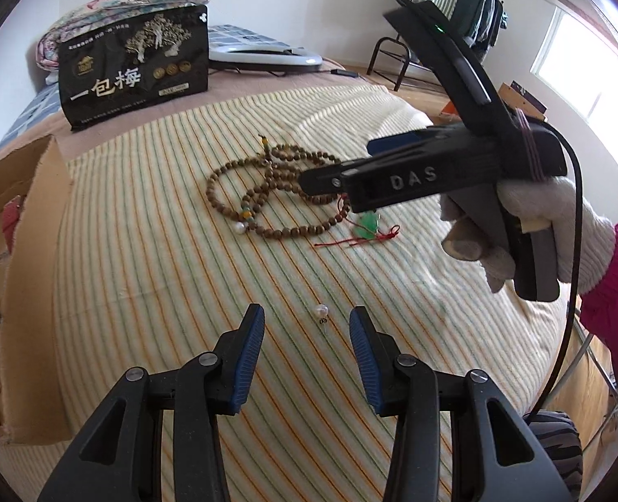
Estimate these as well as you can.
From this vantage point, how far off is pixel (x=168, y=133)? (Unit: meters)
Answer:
0.227 m
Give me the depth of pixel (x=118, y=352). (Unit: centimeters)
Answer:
11.1 cm
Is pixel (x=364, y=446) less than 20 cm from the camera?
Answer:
yes
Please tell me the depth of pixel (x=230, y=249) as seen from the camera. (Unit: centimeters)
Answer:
16.8 cm
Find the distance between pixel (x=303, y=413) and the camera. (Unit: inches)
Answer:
4.7 in
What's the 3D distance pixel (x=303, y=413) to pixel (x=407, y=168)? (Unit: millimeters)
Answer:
136 mm
